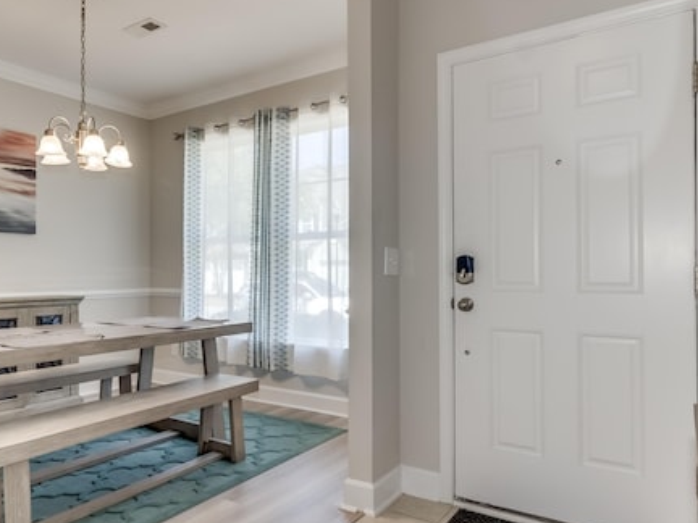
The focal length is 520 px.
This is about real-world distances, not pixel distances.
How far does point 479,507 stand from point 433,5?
2217 mm

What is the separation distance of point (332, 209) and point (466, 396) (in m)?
1.85

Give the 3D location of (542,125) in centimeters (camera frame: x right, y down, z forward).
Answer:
(77, -55, 211)

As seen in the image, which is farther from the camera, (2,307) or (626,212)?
(2,307)

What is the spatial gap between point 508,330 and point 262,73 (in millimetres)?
2926

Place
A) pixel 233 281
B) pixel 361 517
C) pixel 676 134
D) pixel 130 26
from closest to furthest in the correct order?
pixel 676 134 → pixel 361 517 → pixel 130 26 → pixel 233 281

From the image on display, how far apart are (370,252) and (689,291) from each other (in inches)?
46.2

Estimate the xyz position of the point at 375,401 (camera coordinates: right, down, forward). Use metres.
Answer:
(0.11, 0.60, 2.27)

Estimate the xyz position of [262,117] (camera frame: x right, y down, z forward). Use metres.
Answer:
(-0.68, -1.13, 4.04)

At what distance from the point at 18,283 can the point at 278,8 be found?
2.75m

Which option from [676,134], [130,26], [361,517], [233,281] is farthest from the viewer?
[233,281]

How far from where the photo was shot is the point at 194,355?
4418mm

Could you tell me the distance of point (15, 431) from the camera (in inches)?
76.3

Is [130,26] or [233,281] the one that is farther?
[233,281]

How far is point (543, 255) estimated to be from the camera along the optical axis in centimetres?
212

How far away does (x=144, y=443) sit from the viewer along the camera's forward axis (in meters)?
2.86

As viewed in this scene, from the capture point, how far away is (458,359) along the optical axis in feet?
7.55

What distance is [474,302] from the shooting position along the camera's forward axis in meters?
2.26

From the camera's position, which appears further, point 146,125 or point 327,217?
point 146,125

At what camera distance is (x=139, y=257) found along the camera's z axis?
15.8 ft

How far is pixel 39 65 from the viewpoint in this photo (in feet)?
12.5

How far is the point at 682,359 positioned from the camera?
1.87 metres

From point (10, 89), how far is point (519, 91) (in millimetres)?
3672
